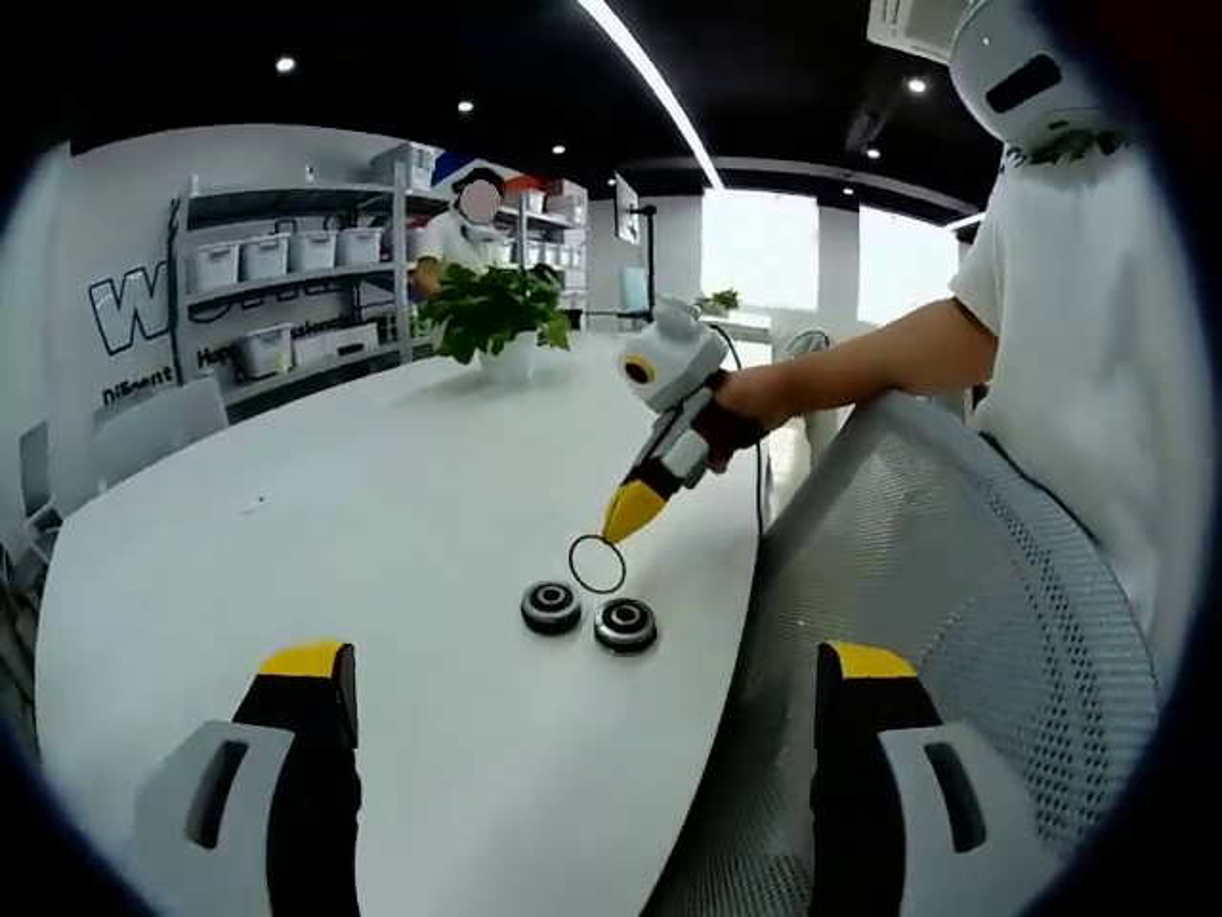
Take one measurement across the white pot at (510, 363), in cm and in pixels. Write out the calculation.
Real span ≈ 12.4 cm
Opposite edges: (486, 374), (533, 352)
Apparent span = √((533 - 486)² + (374 - 352)²) = 52 px
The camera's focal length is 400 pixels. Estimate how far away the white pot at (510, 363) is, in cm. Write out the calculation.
Distance = focal length × real span / apparent span = 400 × 12.4 / 52 = 95.4 cm
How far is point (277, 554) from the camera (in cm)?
31.6
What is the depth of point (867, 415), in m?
0.29
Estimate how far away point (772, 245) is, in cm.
480.6
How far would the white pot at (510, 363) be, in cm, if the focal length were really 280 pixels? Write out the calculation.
Distance = focal length × real span / apparent span = 280 × 12.4 / 52 = 66.8 cm
